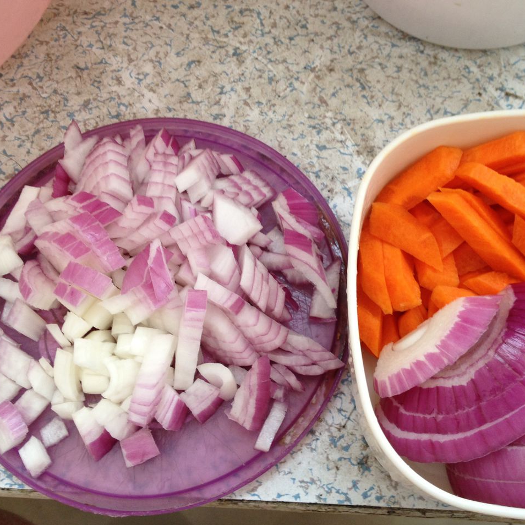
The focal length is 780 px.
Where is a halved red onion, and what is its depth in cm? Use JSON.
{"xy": [499, 357], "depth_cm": 25.8}
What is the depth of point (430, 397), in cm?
26.4
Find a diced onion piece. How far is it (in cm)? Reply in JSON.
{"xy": [189, 338], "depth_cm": 30.7}
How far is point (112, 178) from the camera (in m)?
0.325
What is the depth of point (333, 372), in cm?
32.5
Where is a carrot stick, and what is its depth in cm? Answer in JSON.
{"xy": [514, 198], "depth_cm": 27.9}
